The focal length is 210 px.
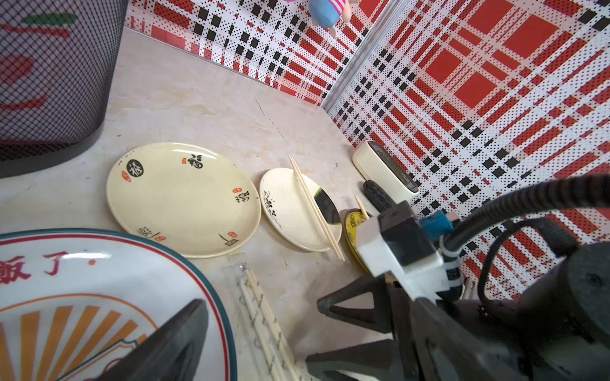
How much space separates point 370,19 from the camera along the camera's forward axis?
2.300 ft

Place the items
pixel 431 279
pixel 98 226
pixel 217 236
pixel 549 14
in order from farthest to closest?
pixel 549 14
pixel 217 236
pixel 98 226
pixel 431 279

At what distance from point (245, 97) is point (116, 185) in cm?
36.0

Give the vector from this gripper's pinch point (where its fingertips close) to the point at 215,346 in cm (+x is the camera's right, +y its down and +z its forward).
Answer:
(-7.1, 6.2, 6.8)

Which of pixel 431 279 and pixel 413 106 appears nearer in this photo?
pixel 431 279

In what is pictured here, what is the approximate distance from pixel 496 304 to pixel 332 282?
17.2cm

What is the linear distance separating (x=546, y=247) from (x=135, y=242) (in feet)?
2.601

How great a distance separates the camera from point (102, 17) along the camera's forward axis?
155mm

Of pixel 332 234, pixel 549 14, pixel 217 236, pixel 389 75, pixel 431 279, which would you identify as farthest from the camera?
pixel 389 75

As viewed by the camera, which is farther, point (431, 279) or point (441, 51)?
point (441, 51)

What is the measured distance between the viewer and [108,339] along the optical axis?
0.140 metres

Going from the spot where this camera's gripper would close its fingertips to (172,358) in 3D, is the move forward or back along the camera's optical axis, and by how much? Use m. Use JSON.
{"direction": "back", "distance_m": 0.019}

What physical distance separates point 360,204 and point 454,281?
29.8 centimetres

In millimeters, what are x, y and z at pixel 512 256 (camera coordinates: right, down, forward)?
(527, 164, 552)

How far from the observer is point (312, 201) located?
1.171 ft

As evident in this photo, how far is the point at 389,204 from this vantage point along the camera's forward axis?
1.687 ft

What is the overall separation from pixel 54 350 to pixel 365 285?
0.737 feet

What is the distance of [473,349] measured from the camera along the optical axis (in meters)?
0.062

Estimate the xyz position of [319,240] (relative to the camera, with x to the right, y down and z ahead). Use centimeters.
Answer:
(1.7, 7.4, 32.4)

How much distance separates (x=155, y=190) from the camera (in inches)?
8.81

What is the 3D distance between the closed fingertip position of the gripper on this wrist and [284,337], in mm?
143

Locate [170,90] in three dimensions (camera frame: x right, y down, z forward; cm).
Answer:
(-22.6, -15.0, 35.1)

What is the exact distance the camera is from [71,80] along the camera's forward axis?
0.161 metres

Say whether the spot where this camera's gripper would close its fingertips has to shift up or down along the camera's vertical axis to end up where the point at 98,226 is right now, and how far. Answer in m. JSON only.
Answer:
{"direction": "up", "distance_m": 0.020}

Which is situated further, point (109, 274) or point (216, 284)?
point (216, 284)

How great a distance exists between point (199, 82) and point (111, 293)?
0.382 m

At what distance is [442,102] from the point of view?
0.637m
